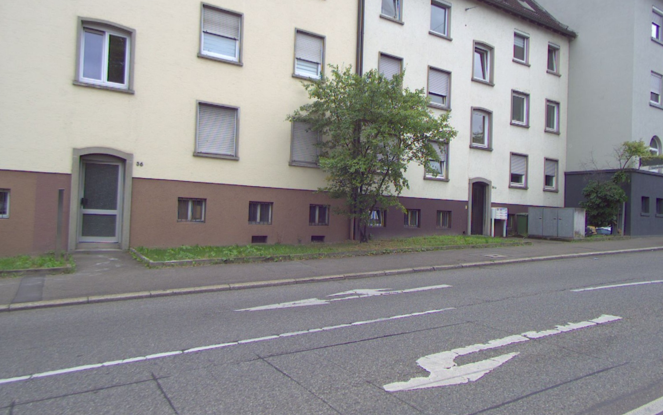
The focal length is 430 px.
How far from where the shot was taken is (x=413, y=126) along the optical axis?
1424cm

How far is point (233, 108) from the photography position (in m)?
13.6

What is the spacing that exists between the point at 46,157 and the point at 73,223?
1.77m

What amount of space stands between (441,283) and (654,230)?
19.9m

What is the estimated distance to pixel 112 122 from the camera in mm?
11581

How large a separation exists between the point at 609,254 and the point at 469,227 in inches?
269

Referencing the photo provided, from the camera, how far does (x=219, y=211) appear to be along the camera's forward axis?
13.4m

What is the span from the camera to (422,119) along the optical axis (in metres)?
14.7

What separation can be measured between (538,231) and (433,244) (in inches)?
322

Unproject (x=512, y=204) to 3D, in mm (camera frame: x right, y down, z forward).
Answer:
(8693, -138, 21468)

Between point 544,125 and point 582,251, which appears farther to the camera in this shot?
point 544,125

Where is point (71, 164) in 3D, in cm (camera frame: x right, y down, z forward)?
(-687, -109, 1103)

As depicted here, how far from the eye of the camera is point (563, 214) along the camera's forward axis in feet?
62.2

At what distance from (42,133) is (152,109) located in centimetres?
283

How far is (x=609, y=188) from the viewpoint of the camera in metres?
20.2

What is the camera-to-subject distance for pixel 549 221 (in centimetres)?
1954

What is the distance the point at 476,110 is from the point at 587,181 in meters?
6.06

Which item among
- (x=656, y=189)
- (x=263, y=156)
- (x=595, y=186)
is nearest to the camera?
(x=263, y=156)

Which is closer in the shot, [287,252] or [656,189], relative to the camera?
[287,252]

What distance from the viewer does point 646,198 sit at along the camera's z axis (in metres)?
22.4

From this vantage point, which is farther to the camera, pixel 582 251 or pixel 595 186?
pixel 595 186

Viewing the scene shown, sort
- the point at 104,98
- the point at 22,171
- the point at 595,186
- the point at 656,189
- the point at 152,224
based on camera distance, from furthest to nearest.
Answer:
the point at 656,189
the point at 595,186
the point at 152,224
the point at 104,98
the point at 22,171

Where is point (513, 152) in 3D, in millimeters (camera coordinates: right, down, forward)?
(8818, -2577, 21577)
